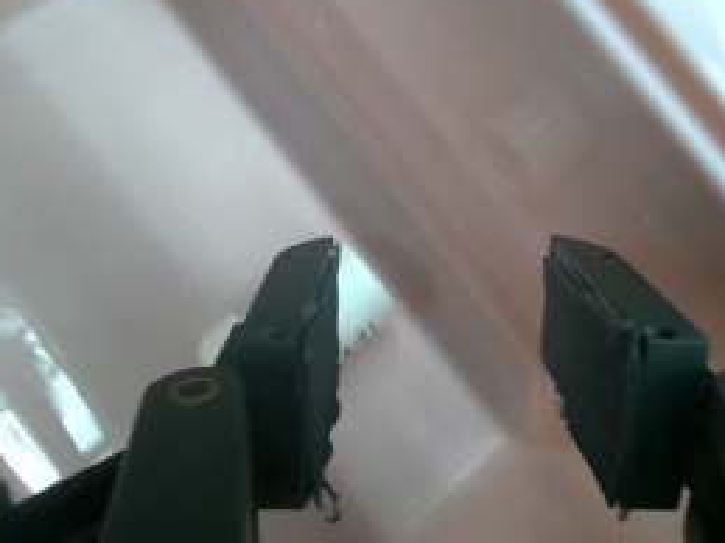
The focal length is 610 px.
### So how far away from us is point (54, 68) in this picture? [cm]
~19.7 cm.

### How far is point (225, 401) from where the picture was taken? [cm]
~6.8 cm.

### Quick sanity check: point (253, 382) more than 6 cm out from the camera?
Yes.

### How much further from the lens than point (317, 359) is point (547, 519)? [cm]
~11.5 cm.

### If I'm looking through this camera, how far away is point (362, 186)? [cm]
~20.0 cm.

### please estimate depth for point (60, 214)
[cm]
~19.3 cm.

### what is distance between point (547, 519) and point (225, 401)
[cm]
~16.1 cm.

